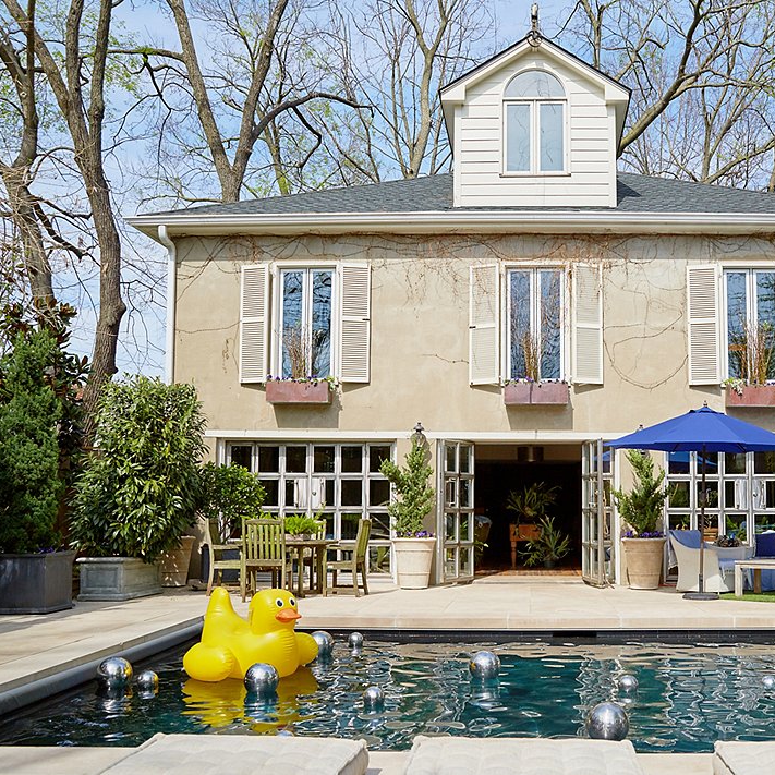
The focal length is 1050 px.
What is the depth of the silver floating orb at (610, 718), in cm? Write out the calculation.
Edges: (585, 721), (629, 721)
True size ≈ 21.3 cm
Size in pixels = 629 - 585 = 44 px
Depth = focal length · true size / size in pixels = 1050 · 21.3 / 44 = 508.3 cm
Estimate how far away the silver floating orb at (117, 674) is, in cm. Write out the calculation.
Edges: (96, 673), (133, 673)
True size ≈ 22.2 cm
Size in pixels = 133 - 96 = 37 px
Depth = focal length · true size / size in pixels = 1050 · 22.2 / 37 = 630.0 cm
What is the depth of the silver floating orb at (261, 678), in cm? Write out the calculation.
Edges: (243, 679), (279, 679)
True size ≈ 21.8 cm
Size in pixels = 279 - 243 = 36 px
Depth = focal length · true size / size in pixels = 1050 · 21.8 / 36 = 635.8 cm
